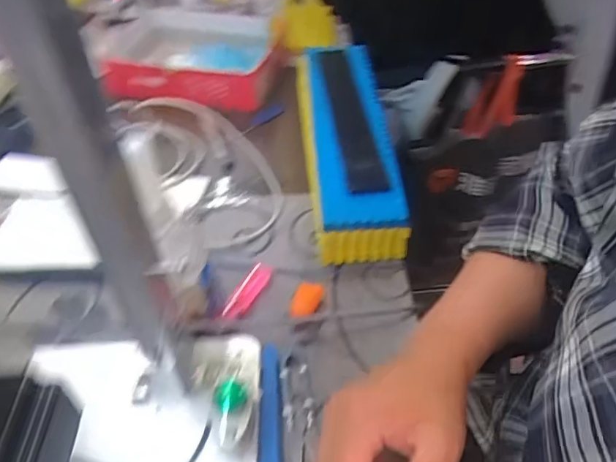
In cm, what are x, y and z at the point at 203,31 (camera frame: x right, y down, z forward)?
(-15.6, -29.9, 78.8)

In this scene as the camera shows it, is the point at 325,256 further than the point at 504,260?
Yes

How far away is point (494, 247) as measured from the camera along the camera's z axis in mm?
381

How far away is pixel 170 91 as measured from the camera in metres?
0.67

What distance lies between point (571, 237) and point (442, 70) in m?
0.46

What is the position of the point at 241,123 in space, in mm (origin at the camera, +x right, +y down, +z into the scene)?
(-88, -144, 706)

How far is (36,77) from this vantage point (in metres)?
0.21

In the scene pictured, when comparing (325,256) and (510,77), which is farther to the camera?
(510,77)

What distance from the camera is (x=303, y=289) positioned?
1.516 ft

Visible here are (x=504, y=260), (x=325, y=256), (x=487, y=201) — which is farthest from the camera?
(x=487, y=201)

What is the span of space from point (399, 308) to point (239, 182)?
9.50 inches

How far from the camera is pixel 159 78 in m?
0.68

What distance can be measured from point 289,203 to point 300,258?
0.08m

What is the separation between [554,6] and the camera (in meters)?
0.71

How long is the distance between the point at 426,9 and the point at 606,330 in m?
0.81

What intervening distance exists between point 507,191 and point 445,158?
0.15 meters

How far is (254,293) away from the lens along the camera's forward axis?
471 millimetres

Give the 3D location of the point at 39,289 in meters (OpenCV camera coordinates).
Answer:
(-0.249, 0.054, 0.498)

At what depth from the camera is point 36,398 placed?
0.948 feet

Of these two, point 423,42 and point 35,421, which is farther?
point 423,42

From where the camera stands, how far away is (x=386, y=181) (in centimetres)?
50.0

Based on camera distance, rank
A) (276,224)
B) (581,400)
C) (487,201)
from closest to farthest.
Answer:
(581,400)
(276,224)
(487,201)

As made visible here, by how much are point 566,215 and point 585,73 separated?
20.54 inches
